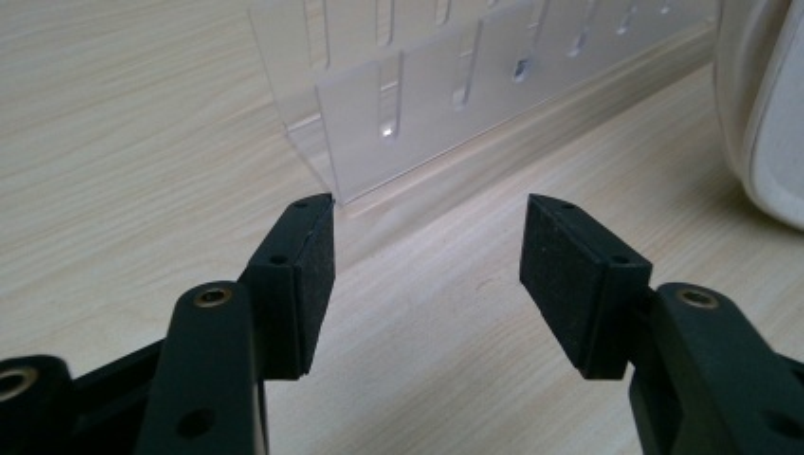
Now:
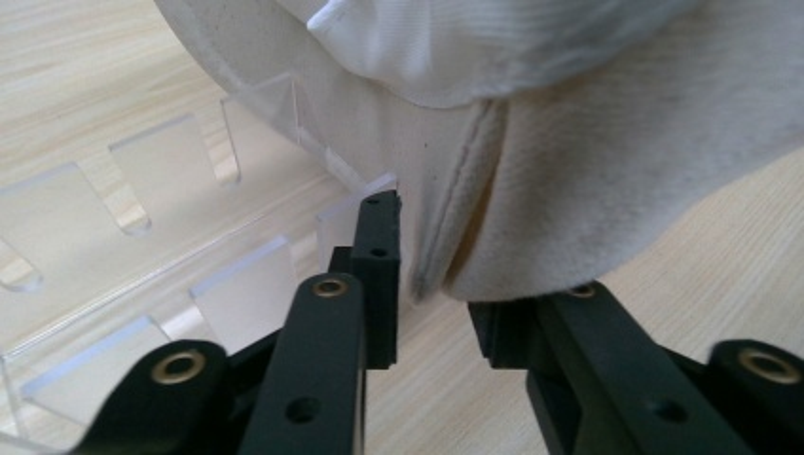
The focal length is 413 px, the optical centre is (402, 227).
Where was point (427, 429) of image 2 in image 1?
[599, 184]
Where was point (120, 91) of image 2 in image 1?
out of view
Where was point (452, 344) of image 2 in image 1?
[609, 139]
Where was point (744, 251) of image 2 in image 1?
out of view
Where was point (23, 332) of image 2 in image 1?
[304, 116]
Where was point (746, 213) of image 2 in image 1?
out of view
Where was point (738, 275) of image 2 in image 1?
out of view
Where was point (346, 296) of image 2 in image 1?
on the gripper
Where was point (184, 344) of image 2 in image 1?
on the gripper
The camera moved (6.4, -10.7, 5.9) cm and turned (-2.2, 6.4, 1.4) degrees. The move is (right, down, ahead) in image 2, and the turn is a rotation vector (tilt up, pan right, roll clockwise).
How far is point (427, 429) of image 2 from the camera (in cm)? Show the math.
In image 1: (599, 184)
Lens distortion: small
With the camera's turn undone = (599, 184) rotated by (2.2, -6.4, -1.4) degrees = (545, 166)
Parallax in y = 166 - 429 = -263 px
Pixels from centre = 166 - 227 = -61 px
Depth = (focal length × move down - pixels from centre × move ahead) / parallax = (413 × (-10.7) - (-61) × 5.9) / (-263) = (-4419.1 - (-359.9)) / (-263) = -4059.2 / (-263) = 15.4 cm
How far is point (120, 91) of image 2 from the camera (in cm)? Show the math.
In image 1: out of view, so can't triangulate
Estimated depth ≈ 23.9 cm
